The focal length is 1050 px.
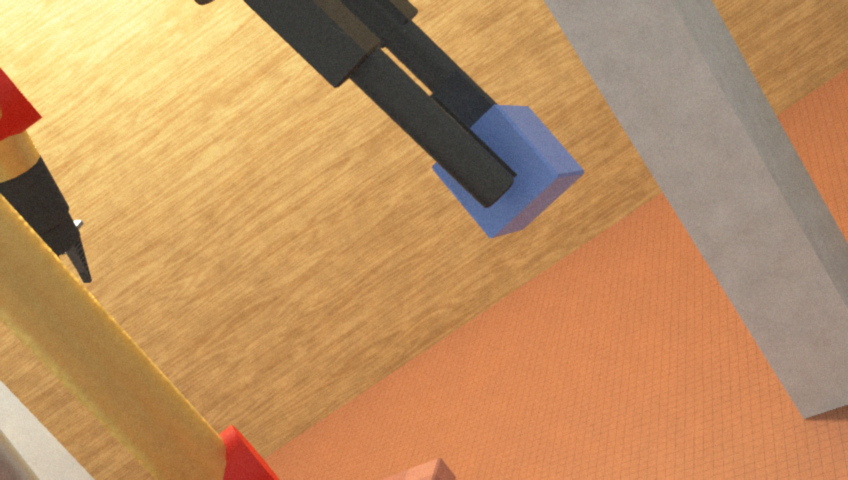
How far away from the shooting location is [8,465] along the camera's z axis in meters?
0.644

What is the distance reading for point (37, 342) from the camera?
2.777ft

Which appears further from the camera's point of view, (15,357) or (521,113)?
(15,357)

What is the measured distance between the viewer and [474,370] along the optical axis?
3206 mm

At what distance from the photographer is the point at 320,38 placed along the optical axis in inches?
14.22

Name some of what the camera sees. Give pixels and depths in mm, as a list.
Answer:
- block [529,163]: 393 mm

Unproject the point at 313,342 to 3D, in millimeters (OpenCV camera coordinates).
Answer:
(-365, 339, 3474)

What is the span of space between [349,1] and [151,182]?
9.621ft

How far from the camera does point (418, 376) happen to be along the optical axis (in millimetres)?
3400

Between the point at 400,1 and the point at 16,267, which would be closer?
the point at 400,1

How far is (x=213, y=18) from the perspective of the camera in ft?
10.207

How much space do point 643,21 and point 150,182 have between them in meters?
1.890

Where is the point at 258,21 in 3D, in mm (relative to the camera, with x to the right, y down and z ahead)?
(-492, -650, 3128)

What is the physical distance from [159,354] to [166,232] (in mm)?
420

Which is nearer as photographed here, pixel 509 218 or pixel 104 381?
pixel 509 218

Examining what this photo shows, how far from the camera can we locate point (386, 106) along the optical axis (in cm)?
37.8

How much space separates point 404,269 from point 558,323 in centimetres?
57.1

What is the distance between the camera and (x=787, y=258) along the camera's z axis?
199.1 centimetres
